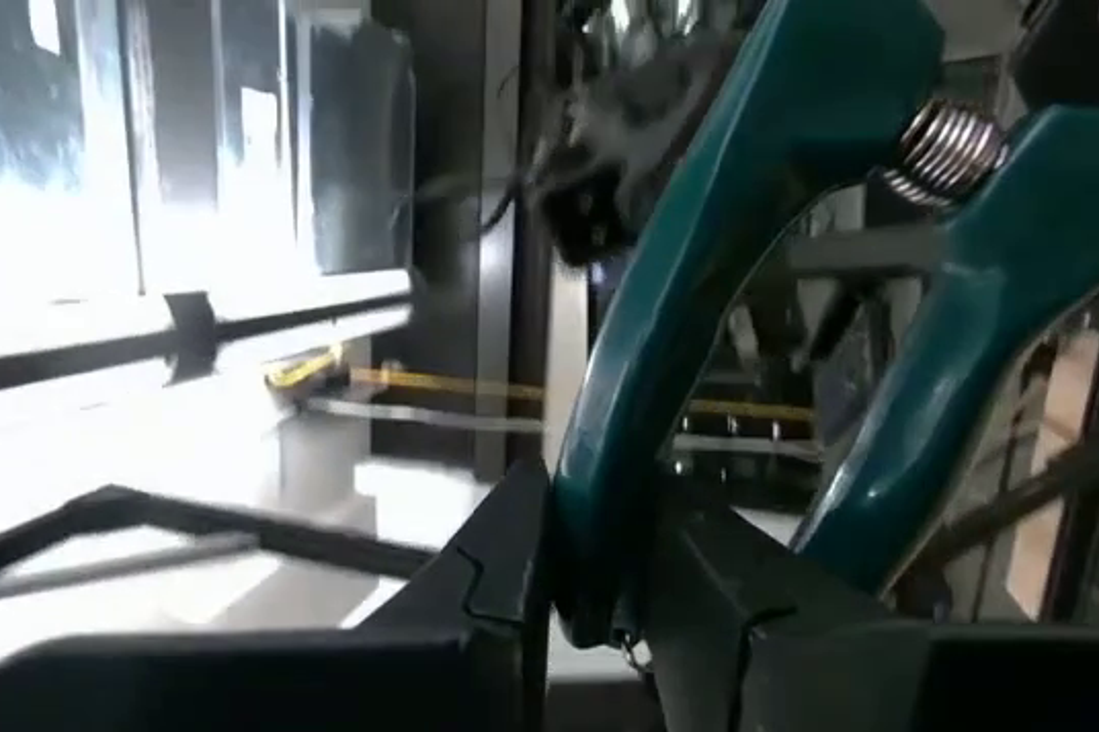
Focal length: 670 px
Q: At which pixel can you see the spring, and how far away, in cm?
A: (950, 136), 7.7 centimeters
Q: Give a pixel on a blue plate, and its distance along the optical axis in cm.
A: The camera can't see the blue plate from here.
